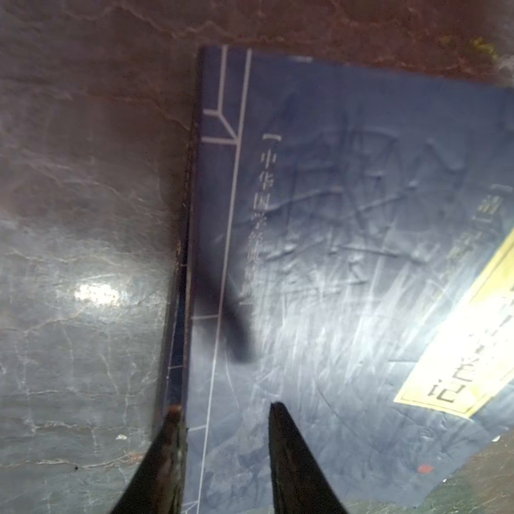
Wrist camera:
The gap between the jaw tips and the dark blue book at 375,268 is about 6.6 cm.
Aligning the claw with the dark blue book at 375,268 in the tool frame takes 4.6 cm to the right and 4.4 cm up.
